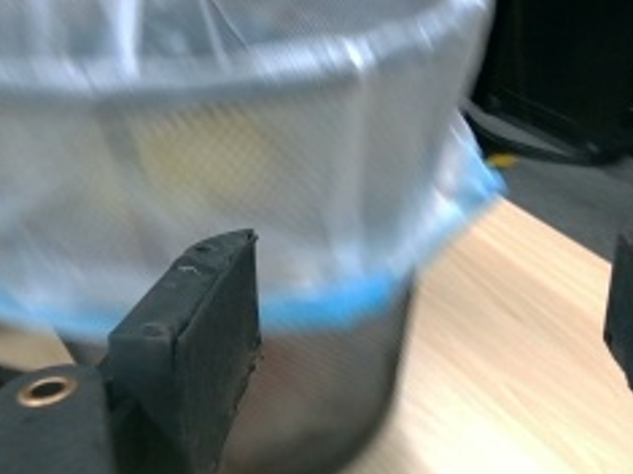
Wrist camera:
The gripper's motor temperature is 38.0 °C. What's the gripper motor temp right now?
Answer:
38.0 °C
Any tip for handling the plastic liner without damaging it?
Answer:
Grip gently, avoid snagging or tearing
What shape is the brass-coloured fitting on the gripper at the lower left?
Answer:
Round ring
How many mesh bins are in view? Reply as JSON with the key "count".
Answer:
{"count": 1}
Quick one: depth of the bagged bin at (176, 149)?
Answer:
6.7 inches.
